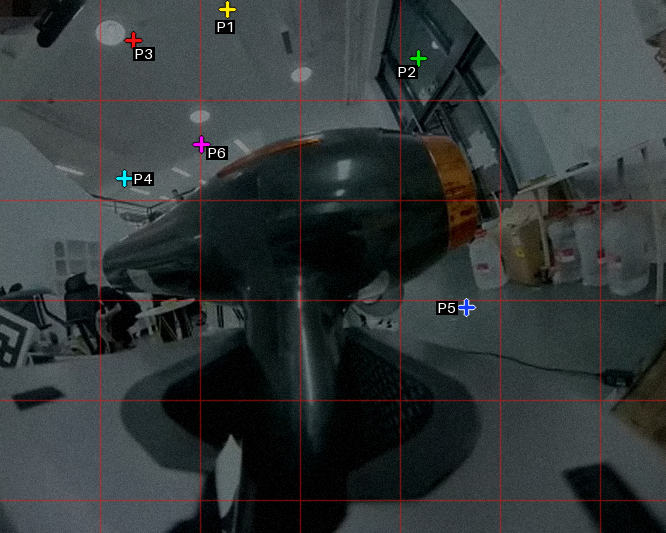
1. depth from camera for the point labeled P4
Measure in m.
6.41 metres
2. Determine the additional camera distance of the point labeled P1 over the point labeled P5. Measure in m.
0.51 metres
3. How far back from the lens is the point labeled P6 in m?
6.53 metres
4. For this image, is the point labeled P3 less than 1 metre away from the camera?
no
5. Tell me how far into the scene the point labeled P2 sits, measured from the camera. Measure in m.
3.20 metres
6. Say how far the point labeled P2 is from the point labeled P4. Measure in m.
10.62 metres
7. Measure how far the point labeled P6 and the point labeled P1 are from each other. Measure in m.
5.02 metres
